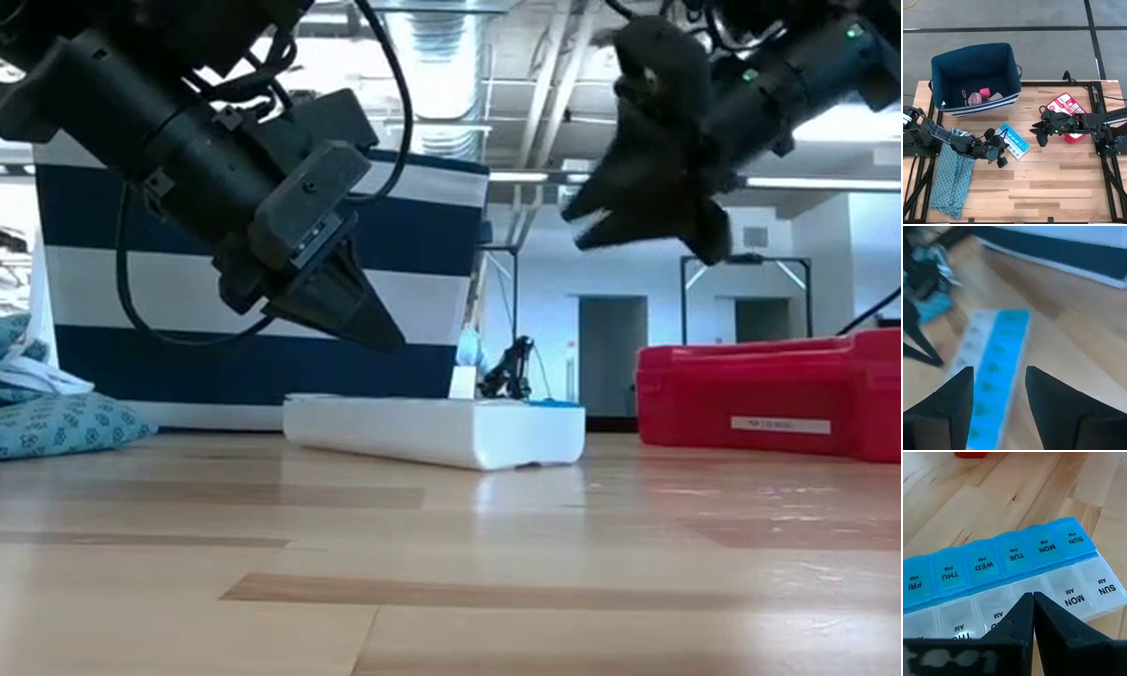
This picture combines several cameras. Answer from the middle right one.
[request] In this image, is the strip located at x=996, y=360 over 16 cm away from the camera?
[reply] yes
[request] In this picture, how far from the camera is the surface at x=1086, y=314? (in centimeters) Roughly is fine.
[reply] Close to 29 cm.
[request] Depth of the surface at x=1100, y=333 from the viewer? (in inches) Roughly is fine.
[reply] I'd estimate 11 in.
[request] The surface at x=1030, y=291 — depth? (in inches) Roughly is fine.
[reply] It's 13 in away.
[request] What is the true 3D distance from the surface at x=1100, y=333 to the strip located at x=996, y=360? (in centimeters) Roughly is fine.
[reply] approx 13 cm
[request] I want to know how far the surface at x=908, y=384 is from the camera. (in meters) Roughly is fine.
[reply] The surface at x=908, y=384 sits about 0.30 m away.
